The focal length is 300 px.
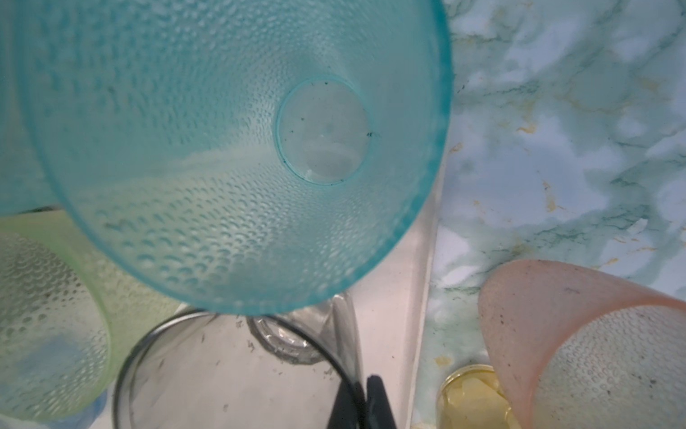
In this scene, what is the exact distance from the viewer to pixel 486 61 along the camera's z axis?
16.0 cm

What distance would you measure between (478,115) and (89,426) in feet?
1.007

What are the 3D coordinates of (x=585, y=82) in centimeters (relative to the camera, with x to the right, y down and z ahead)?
(12.7, -6.5, 15.9)

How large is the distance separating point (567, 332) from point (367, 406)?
0.242 feet

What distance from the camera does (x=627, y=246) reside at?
17.1cm

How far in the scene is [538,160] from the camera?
0.546ft

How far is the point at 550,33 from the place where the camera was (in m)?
0.156

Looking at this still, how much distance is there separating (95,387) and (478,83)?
0.704 feet

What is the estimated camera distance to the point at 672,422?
0.109 m

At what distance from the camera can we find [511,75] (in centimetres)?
16.1

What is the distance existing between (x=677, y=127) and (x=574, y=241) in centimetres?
7.5

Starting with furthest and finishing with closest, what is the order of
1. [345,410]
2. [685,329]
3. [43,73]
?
[685,329] > [345,410] > [43,73]

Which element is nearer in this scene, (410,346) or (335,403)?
(335,403)

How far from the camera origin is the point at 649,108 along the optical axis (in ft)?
0.522

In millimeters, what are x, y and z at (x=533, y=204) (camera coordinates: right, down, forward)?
(108, -5, 170)

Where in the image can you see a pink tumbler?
(610, 381)

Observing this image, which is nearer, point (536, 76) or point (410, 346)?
point (536, 76)

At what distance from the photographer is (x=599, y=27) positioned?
15.5 centimetres
